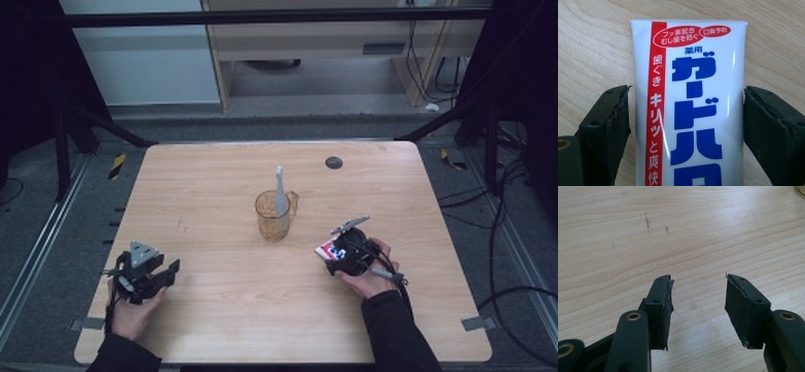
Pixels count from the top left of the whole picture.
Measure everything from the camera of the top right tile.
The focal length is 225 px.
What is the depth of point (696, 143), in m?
0.083
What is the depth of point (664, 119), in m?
0.085
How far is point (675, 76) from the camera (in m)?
0.089
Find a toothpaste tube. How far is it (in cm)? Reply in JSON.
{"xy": [691, 119], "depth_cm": 8.5}
